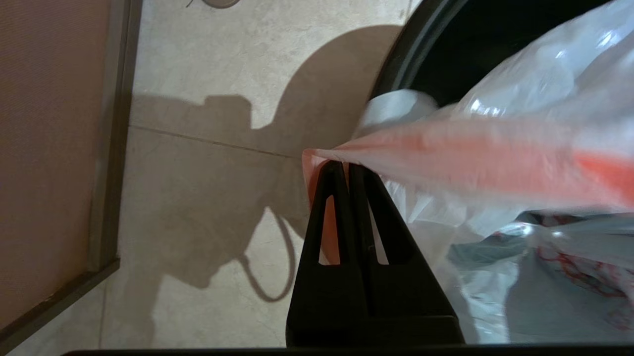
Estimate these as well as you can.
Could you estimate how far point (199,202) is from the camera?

It's 15.9in away.

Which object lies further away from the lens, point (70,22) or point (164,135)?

Point (164,135) is more distant.

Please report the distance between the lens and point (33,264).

11.4in from the camera.

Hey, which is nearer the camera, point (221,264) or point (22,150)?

It looks like point (22,150) is nearer.

